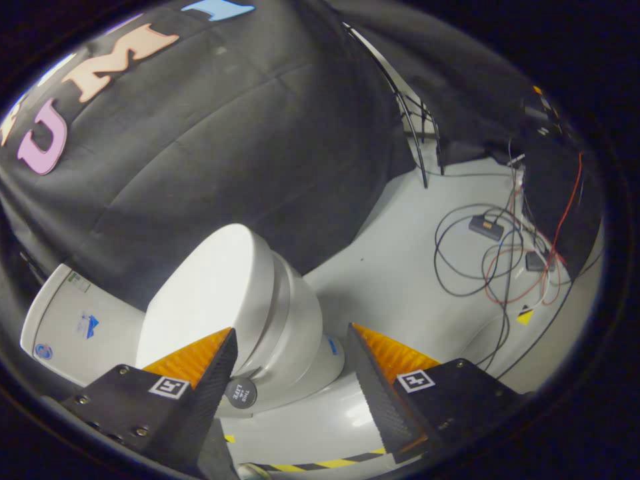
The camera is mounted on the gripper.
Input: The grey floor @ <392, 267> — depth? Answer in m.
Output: 0.603 m
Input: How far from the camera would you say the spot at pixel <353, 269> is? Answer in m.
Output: 0.697 m
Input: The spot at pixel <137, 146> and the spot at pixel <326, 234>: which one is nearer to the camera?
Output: the spot at pixel <137, 146>
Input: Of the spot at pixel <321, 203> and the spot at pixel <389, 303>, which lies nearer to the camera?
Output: the spot at pixel <389, 303>
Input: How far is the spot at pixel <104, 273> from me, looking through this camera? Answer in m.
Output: 0.564 m
